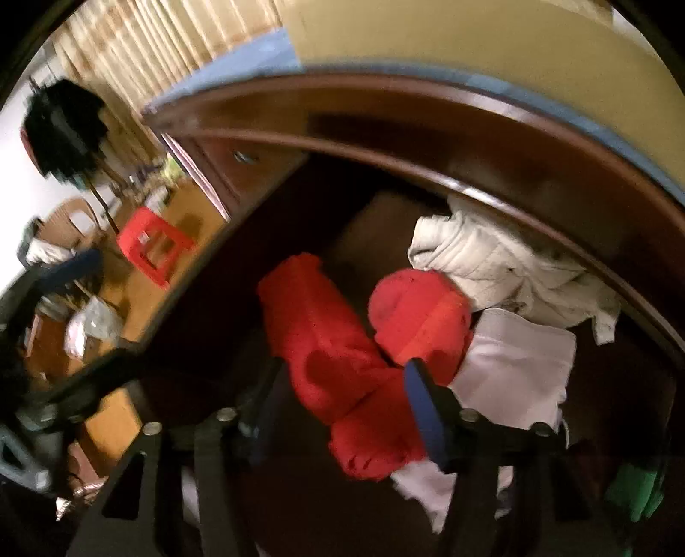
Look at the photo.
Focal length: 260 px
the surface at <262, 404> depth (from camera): 8.4 cm
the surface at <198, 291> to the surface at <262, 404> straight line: 11.7 cm
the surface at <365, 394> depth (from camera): 14.5 cm
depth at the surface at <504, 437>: 6.4 cm
